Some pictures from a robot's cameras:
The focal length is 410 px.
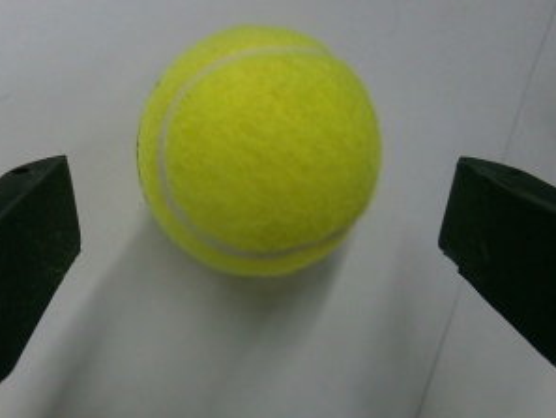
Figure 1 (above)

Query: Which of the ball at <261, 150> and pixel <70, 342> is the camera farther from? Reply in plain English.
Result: As for the ball at <261, 150> and pixel <70, 342>, the farther away is pixel <70, 342>.
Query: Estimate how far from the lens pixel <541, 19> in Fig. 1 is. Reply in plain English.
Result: Looking through the camera, pixel <541, 19> in Fig. 1 is about 0.243m away.
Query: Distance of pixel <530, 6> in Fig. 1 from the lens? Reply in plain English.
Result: The z-distance from the camera to pixel <530, 6> in Fig. 1 is 0.247m.
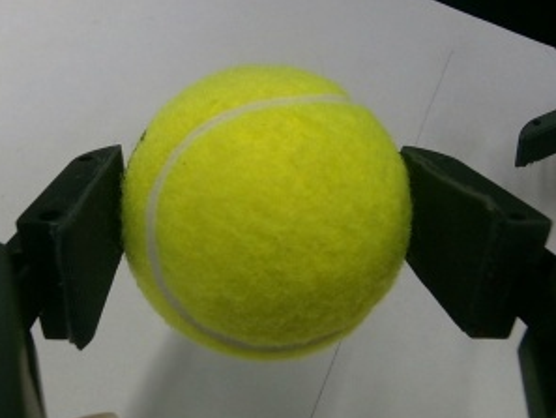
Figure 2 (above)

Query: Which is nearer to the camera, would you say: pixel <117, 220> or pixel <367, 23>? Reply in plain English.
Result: Between pixel <367, 23> and pixel <117, 220>, the nearer to the camera turns out to be pixel <117, 220>.
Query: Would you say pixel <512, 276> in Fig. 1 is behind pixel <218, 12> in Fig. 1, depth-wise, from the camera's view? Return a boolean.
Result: False
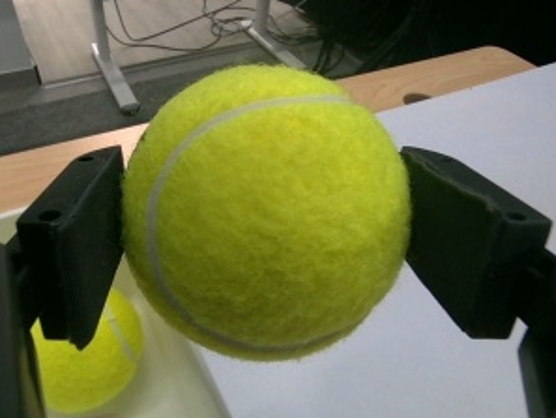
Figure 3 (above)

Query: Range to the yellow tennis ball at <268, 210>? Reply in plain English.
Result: Measured from the camera, the yellow tennis ball at <268, 210> is 0.079m away.
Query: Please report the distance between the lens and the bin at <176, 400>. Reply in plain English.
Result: The distance from the camera to the bin at <176, 400> comes out to 0.227m.
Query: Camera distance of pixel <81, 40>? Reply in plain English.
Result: Measured from the camera, pixel <81, 40> is 1.885m away.
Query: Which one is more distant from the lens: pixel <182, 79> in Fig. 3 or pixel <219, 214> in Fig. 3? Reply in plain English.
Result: Of pixel <182, 79> in Fig. 3 and pixel <219, 214> in Fig. 3, the one sitting further away is pixel <182, 79> in Fig. 3.
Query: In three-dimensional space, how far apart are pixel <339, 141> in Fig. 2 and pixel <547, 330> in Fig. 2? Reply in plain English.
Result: The direct distance between pixel <339, 141> in Fig. 2 and pixel <547, 330> in Fig. 2 works out to 0.050m.
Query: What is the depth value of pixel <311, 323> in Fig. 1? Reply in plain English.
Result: In camera coordinates, pixel <311, 323> in Fig. 1 has a depth of 0.132m.
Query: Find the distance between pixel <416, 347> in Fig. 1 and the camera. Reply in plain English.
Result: Looking through the camera, pixel <416, 347> in Fig. 1 is about 0.138m away.
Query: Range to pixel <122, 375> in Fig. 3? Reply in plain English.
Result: Along the camera's viewing axis, pixel <122, 375> in Fig. 3 is 0.191m out.
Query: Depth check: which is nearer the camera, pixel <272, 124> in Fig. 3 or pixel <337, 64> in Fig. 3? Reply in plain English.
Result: Between pixel <272, 124> in Fig. 3 and pixel <337, 64> in Fig. 3, the one more in the foreground is pixel <272, 124> in Fig. 3.
